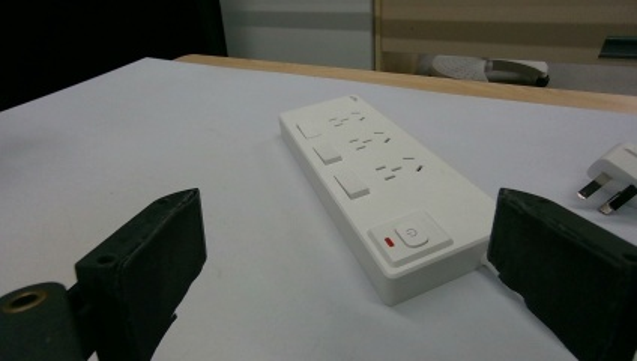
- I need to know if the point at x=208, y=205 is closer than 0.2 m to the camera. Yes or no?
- No.
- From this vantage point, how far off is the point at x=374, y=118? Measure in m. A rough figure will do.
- 0.29 m.
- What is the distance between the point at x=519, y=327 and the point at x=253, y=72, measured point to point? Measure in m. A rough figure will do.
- 0.47 m.
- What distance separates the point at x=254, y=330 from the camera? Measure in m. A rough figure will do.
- 0.17 m.
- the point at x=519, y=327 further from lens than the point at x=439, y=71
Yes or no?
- No.
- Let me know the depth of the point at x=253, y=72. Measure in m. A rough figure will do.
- 0.51 m.
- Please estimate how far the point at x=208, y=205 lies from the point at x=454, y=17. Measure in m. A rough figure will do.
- 1.33 m.
